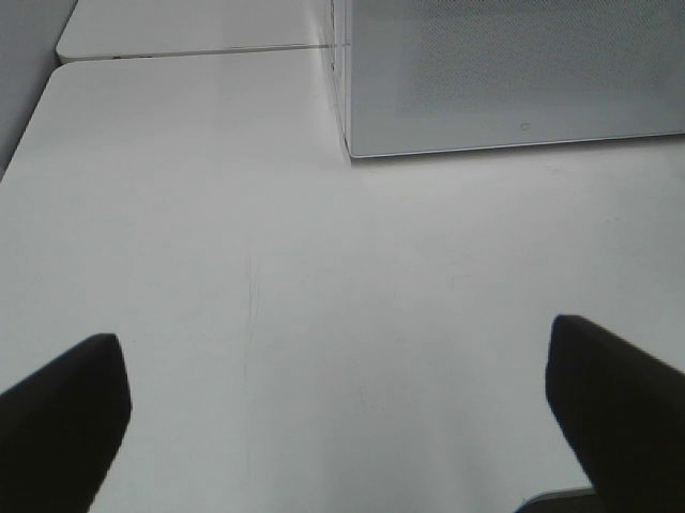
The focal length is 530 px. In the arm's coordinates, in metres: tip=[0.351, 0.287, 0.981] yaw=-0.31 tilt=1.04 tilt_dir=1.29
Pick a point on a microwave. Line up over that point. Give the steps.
Microwave: pixel (436, 75)
Spot straight below the gripper: below the picture
Offset right in the picture ≈ 0.081 m
Offset up in the picture ≈ 0.354 m
Picture right, in the arm's axes = (cos(yaw), sin(yaw)) = (cos(-0.31), sin(-0.31)) = (0.952, -0.305)
Picture up, in the arm's axes = (-sin(yaw), cos(yaw)) = (0.305, 0.952)
Move = offset right · picture right + offset up · picture up = 0.081 · (0.952, -0.305) + 0.354 · (0.305, 0.952) = (0.185, 0.312) m
Goal = tip + move = (0.351, 0.287) + (0.185, 0.312) = (0.536, 0.599) m
Distance to move = √(0.185² + 0.312²) = 0.363 m
Lined up before the move (within 0.02 m)? 0.363 ≥ 0.02, so no
